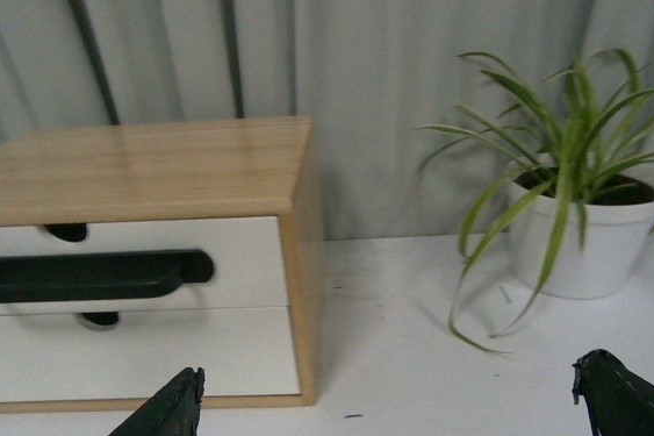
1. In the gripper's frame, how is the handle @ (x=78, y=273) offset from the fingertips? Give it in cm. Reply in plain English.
The fingertips will meet the handle @ (x=78, y=273) after a gripper-frame move of 19.9 cm to the left, 10.7 cm down and 21.8 cm forward.
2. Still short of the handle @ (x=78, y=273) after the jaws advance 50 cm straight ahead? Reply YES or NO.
NO
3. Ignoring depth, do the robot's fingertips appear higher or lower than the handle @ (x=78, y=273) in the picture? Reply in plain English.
The robot's fingertips are lower in the picture.
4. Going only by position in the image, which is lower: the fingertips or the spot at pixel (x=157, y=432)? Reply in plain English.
The spot at pixel (x=157, y=432) is lower in the image.
